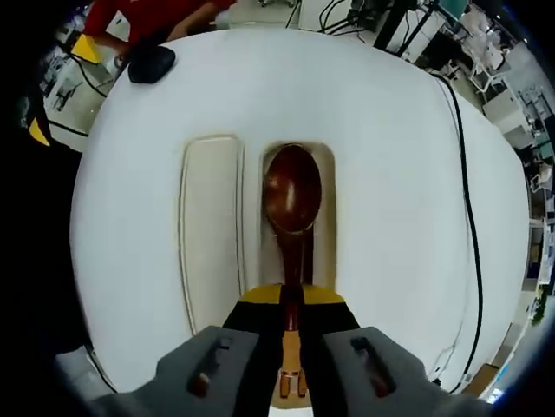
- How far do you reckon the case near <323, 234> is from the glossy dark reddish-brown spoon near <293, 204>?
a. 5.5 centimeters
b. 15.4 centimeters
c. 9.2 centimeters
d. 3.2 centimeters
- d
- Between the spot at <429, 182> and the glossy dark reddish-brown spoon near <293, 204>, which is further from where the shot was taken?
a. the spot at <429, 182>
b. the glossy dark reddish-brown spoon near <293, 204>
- a
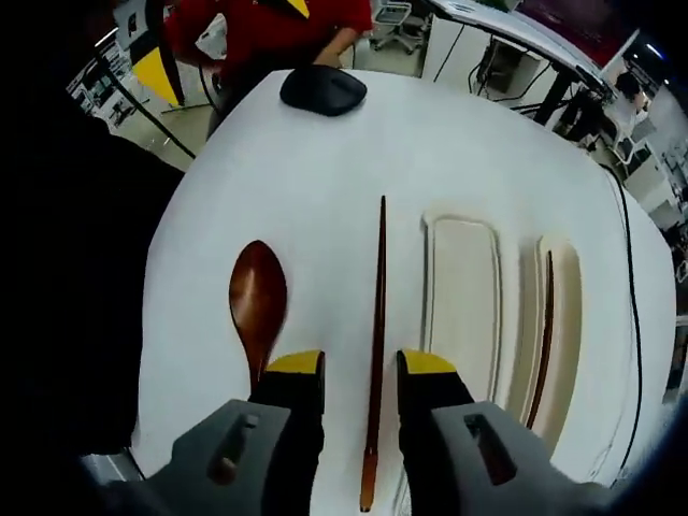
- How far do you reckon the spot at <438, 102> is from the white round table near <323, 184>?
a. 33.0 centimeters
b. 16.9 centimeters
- b
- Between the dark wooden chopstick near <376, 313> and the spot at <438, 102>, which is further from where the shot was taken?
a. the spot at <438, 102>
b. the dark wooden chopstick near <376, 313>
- a
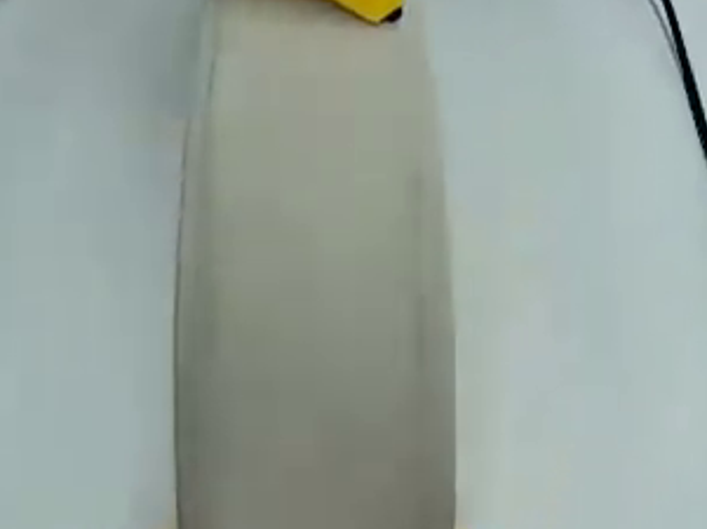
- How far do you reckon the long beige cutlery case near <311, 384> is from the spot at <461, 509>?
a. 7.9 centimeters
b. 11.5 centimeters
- a
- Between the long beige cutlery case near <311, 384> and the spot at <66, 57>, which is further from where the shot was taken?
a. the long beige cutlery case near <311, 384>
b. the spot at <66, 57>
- b
